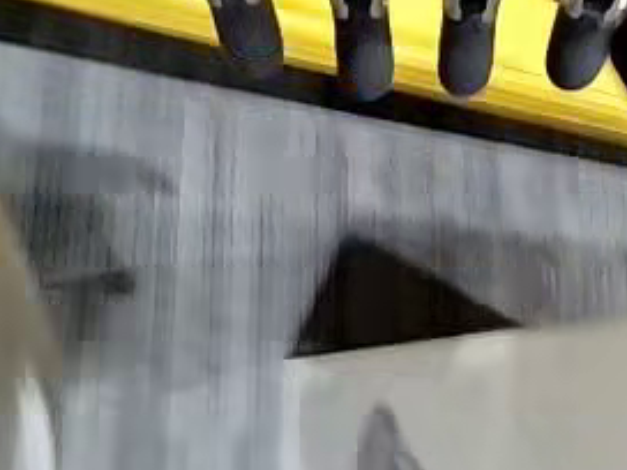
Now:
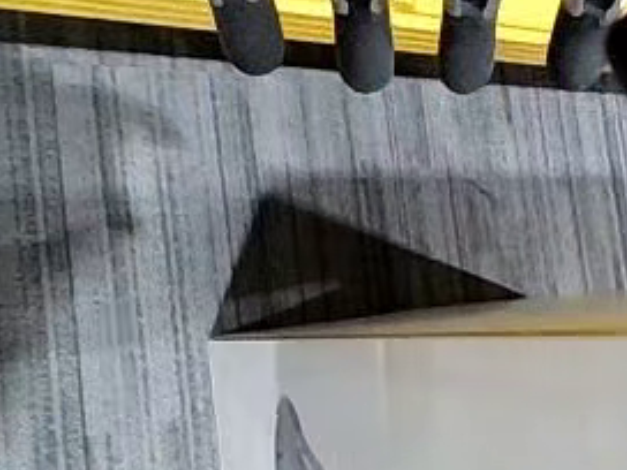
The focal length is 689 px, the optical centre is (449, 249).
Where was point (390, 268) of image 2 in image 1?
[457, 316]
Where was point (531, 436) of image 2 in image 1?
out of view
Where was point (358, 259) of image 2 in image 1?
[428, 303]
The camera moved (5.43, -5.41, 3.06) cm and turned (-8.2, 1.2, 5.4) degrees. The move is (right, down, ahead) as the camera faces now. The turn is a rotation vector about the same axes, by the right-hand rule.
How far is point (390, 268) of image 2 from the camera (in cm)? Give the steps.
Match in image 1: (457, 316)
Lens distortion: small
Without the rotation = (457, 316) rotated by (8.2, -1.2, -5.4) degrees = (444, 217)
Shift in x = 444 - 390 = 54 px
Pixels from centre = 444 - 449 = -5 px
Depth = (focal length · move right - pixels from centre · move ahead) / shift = (689 · 5.43 - (-5) · 3.06) / 54 = (3741.27 - (-15.3)) / 54 = 3756.57 / 54 = 69.6 cm
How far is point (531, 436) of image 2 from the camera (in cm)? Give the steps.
Match in image 1: out of view, so can't triangulate
Estimated depth ≈ 23.2 cm
